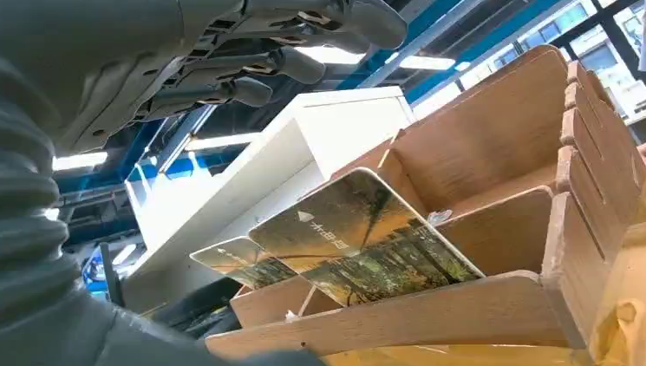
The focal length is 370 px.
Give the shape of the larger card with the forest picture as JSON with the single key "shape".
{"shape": "rectangle with rounded corners"}
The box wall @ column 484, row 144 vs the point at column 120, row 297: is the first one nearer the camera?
Yes.
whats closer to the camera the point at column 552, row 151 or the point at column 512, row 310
The point at column 512, row 310.
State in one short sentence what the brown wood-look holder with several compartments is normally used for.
It is normally used for storing and sorting small items.
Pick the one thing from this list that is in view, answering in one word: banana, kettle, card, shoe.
Card
